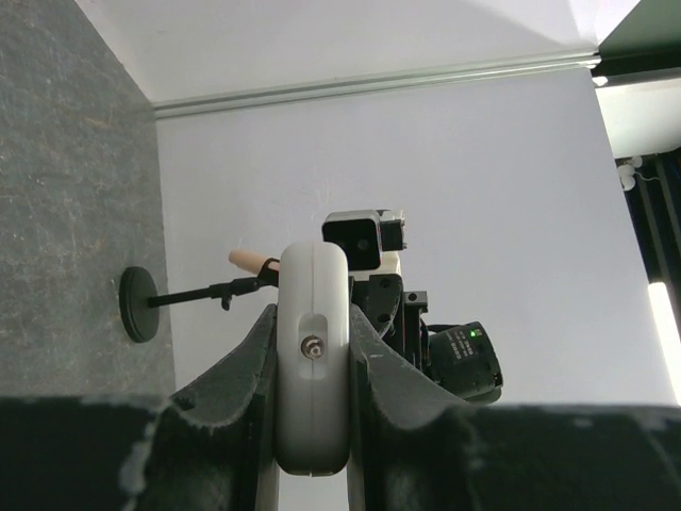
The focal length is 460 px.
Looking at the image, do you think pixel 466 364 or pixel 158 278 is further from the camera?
pixel 158 278

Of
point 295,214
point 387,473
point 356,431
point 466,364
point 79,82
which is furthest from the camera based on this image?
point 295,214

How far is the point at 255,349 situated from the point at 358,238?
0.240 meters

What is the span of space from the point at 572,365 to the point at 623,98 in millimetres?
1086

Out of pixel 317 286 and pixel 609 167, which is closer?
pixel 317 286

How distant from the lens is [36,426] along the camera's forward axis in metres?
0.033

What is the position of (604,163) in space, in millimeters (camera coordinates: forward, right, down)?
(965, 546, -190)

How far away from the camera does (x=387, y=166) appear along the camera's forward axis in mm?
949

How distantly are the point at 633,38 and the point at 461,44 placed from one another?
29.19 inches

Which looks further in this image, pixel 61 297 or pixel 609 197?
pixel 609 197

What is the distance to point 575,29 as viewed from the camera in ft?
2.992

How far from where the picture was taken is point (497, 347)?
2.919 ft

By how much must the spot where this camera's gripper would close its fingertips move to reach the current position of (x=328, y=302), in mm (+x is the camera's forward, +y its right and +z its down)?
(-42, 6, -9)

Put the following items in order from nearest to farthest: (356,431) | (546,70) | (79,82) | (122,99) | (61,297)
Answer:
(356,431) < (61,297) < (79,82) < (122,99) < (546,70)

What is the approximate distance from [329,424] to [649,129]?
2.229m

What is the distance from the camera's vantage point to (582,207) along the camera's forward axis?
945 millimetres

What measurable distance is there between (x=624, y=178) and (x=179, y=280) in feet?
7.881

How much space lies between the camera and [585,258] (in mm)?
927

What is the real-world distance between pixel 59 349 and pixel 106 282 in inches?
5.77

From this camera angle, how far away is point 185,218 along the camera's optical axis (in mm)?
902

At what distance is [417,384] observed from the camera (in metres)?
0.088

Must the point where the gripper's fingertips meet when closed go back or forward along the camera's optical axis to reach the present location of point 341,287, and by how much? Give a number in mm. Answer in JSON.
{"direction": "back", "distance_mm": 38}

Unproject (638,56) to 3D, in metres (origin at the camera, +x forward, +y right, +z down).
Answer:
(1.394, 0.890, -0.593)

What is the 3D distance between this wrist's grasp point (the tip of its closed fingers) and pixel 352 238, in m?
0.197

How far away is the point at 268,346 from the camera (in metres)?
0.110

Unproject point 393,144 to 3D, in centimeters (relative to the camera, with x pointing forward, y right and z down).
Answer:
(95.8, 10.8, -23.1)

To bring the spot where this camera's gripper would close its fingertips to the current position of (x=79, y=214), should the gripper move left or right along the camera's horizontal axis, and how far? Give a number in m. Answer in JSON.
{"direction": "left", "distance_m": 0.311}
